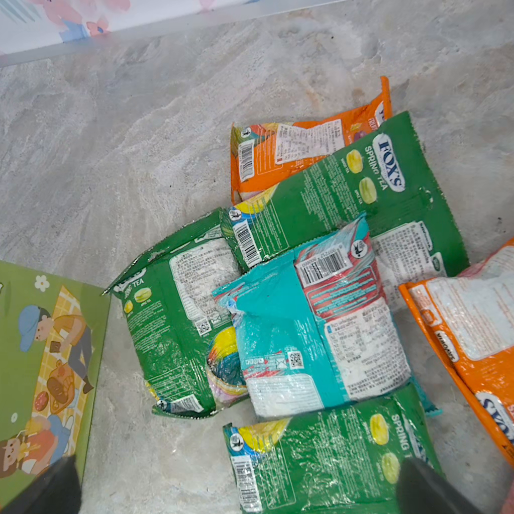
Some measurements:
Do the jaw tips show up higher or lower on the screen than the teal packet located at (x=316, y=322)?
lower
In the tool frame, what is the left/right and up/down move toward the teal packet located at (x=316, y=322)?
right by 55mm / down by 39mm
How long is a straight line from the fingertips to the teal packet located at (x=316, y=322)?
approx. 150mm
